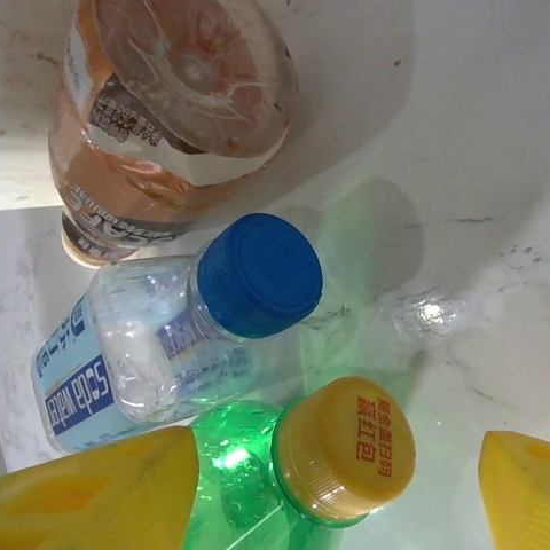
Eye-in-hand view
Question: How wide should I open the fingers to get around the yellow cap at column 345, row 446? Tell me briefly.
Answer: roughly 3.2 cm

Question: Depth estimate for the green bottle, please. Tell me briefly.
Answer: The green bottle sits about 9.9 cm away.

